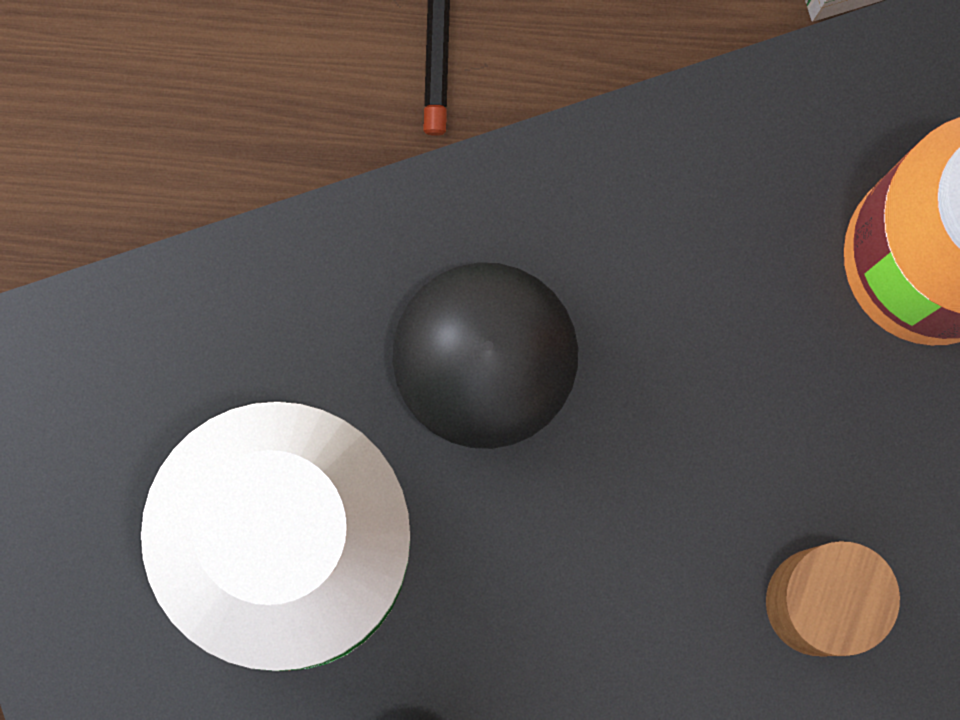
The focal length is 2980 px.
Give me the direct distance from the ball near (x=485, y=355) to the cylinder near (x=833, y=600). [m] A rough figure will do. Leave out the unit. 0.10
What width must the gripper clear to close on the ball near (x=485, y=355) (m)? A rough figure will do. Leave out the unit. 0.04
Measure the width of the bottle near (x=276, y=537) from the image. [m] A rough figure will do. Leave out the unit. 0.06
What distance separates the cylinder near (x=833, y=600) from the camera (m)? A rough figure will do. Leave out the unit. 0.67
width check, the cylinder near (x=833, y=600) vs 0.039 m: is it wider nope
